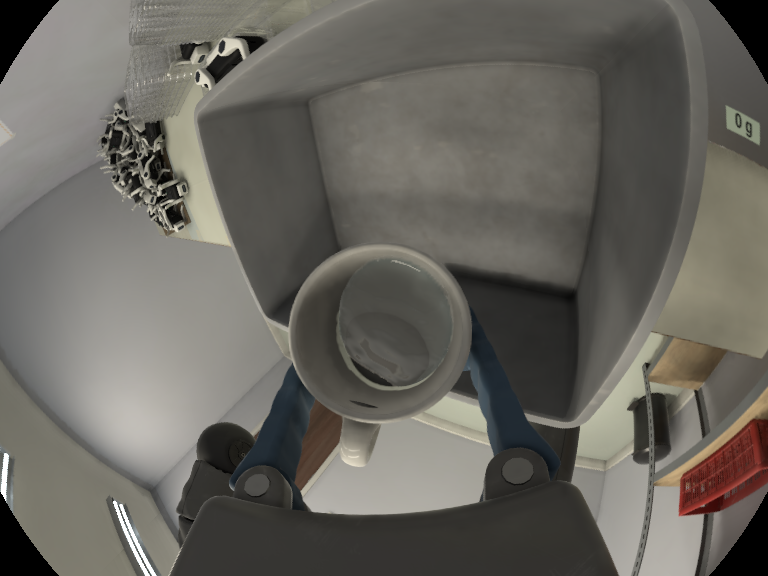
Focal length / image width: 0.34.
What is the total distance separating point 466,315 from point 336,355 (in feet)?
0.30

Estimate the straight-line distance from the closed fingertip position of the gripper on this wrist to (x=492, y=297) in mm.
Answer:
186

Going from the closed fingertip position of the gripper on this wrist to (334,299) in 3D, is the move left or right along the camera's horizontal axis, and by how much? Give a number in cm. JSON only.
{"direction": "left", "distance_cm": 3.2}

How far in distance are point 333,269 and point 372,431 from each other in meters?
0.08

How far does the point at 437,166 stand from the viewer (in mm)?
282

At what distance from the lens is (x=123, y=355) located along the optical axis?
53.05 inches

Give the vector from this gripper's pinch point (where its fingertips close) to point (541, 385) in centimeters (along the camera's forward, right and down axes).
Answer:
(2.0, 13.7, 5.7)

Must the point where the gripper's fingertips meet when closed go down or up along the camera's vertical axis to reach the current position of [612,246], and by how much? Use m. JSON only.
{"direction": "up", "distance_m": 0.064}

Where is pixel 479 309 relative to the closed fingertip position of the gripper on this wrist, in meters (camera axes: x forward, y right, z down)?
(0.117, 0.107, -0.006)

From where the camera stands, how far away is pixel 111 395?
1.21m

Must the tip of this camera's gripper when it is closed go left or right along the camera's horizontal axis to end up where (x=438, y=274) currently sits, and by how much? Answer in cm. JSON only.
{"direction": "right", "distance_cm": 2.0}

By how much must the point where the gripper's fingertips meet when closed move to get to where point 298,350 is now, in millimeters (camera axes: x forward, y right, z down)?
(-64, -42, -3)

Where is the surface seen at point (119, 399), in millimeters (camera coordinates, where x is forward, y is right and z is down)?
(1278, -2290, 966)

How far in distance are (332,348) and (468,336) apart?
0.09 meters

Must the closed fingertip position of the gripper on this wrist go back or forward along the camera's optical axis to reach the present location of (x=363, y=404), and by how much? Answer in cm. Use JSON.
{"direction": "back", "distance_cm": 6.2}

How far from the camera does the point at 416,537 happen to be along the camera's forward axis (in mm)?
35

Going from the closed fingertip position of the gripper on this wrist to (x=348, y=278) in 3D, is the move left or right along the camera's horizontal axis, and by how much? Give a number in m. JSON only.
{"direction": "left", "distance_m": 0.023}

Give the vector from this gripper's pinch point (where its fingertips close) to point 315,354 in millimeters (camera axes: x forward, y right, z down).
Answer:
(-46, -39, 3)

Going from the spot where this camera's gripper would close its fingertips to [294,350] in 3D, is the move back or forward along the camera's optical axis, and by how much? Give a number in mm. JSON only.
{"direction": "back", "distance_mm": 66}

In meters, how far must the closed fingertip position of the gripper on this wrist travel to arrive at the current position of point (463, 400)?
0.10
